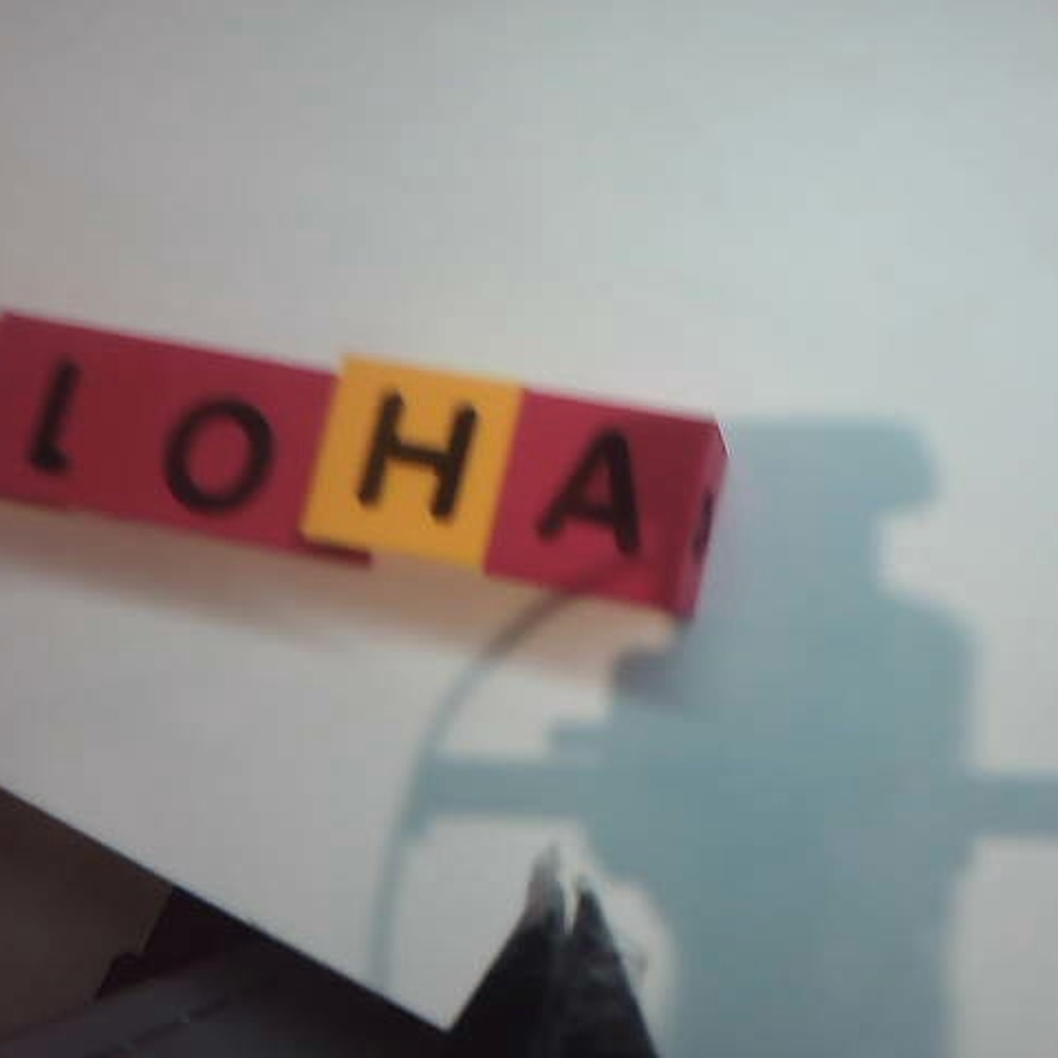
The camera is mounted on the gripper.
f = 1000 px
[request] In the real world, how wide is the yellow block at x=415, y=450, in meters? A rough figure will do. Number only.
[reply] 0.05
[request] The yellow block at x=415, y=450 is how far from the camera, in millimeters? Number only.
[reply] 260
